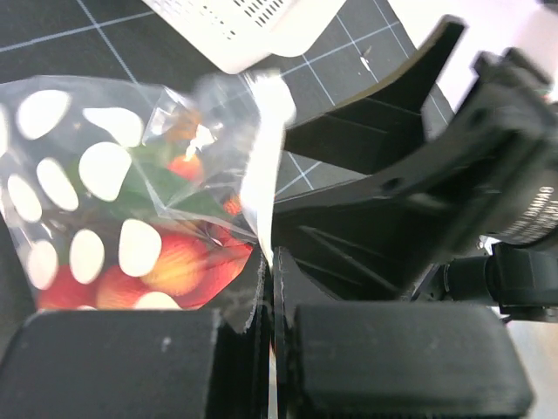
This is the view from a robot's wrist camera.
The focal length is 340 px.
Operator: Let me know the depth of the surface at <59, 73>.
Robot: 27.5 centimetres
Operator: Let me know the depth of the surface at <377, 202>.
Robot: 13.7 centimetres
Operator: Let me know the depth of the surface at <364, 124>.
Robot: 20.9 centimetres
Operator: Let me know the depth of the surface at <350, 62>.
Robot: 46.6 centimetres
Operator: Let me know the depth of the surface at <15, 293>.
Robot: 22.9 centimetres
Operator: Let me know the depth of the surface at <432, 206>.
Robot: 13.6 centimetres
